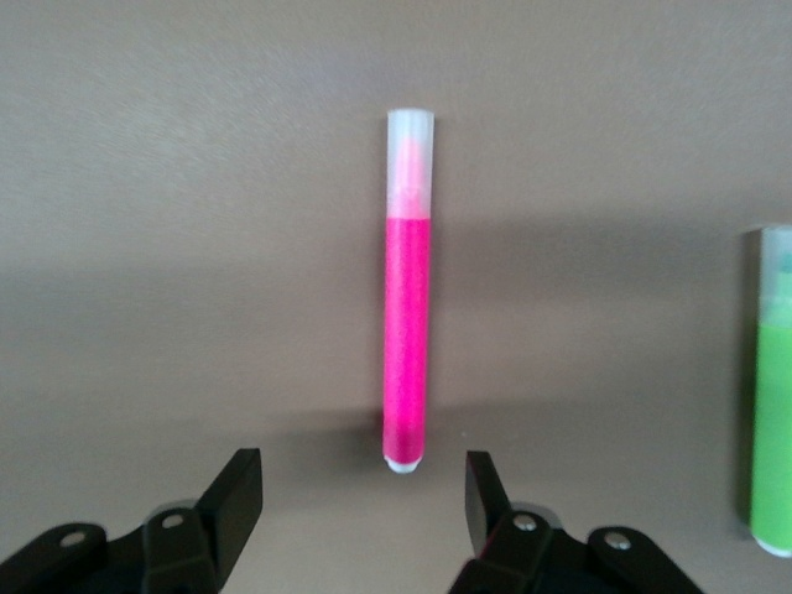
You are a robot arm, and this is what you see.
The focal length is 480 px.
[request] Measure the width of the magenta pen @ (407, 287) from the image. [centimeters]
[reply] ~1.5 centimeters
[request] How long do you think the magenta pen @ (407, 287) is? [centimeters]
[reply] ~13.2 centimeters
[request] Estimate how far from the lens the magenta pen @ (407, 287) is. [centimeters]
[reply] ~16.9 centimeters
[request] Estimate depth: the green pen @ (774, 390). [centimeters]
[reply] ~17.7 centimeters
